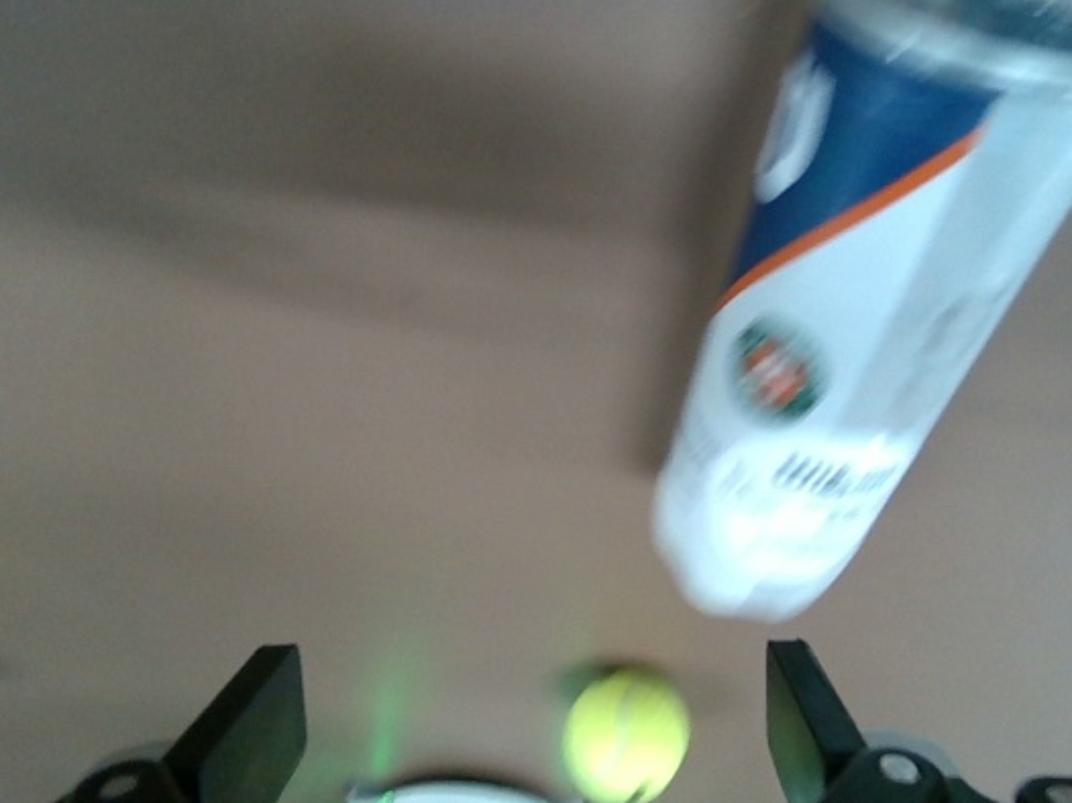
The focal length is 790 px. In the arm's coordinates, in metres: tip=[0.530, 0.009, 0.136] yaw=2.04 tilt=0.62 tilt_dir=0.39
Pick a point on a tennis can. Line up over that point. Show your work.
Tennis can: pixel (909, 282)
Where the gripper would land: (574, 274)
Error right in the image ≈ 0.082 m
Error up in the image ≈ 0.047 m
Image right, in the arm's axes = (cos(yaw), sin(yaw)) = (cos(2.04), sin(2.04)) = (-0.452, 0.892)
Image up, in the arm's axes = (-sin(yaw), cos(yaw)) = (-0.892, -0.452)
Move = error right × image right + error up × image up = 0.082 × (-0.452, 0.892) + 0.047 × (-0.892, -0.452) = (-0.079, 0.052) m
New position = tip + move = (0.530, 0.009) + (-0.079, 0.052) = (0.451, 0.061) m
Length of the move = √((-0.079)² + 0.052²) = 0.095 m
Lined up to begin with (within 0.02 m)? 0.095 ≥ 0.02, so no
